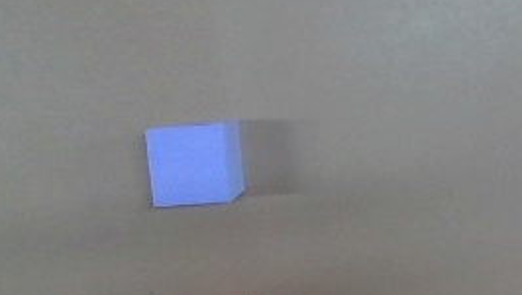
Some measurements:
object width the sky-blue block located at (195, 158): 7.0 centimetres.
